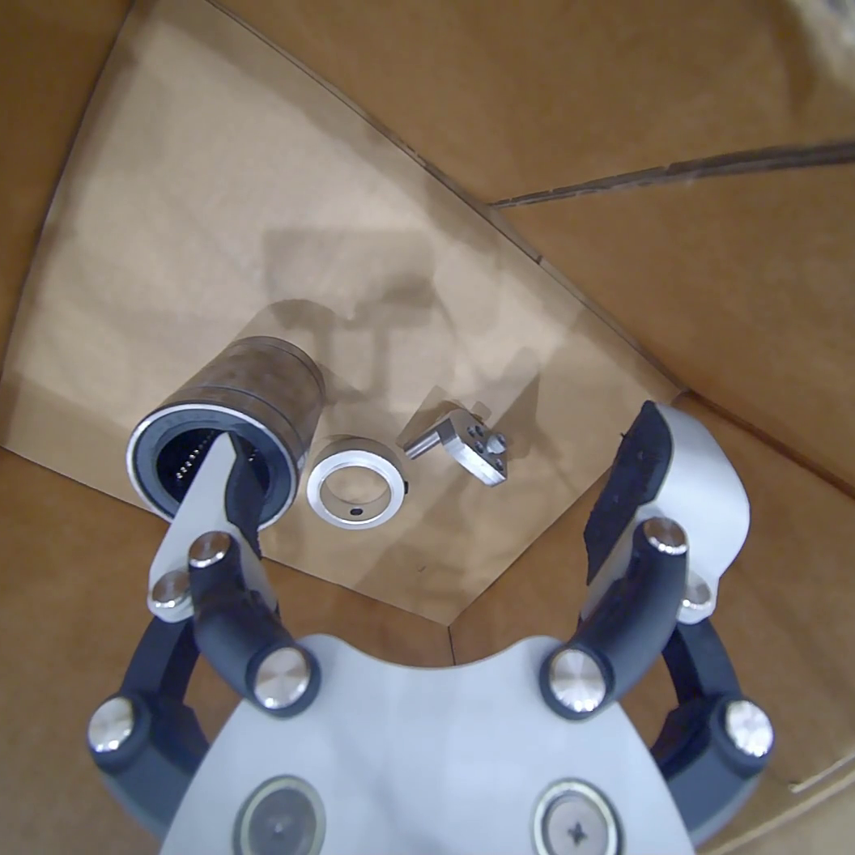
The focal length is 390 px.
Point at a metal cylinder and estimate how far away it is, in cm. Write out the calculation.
Position in the image: (261, 390)
Endpoints: (186, 382), (290, 503)
Size in pixels = sqrt((290 - 186)**2 + (503 - 382)**2) = 160 px
Real size ~ 5.1 cm
Distance = focal length * real size / size in pixels = 390 * 5.1 / 160 = 12.4 cm
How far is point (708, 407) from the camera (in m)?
0.190
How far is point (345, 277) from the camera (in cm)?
16.5
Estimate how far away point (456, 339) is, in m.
0.181
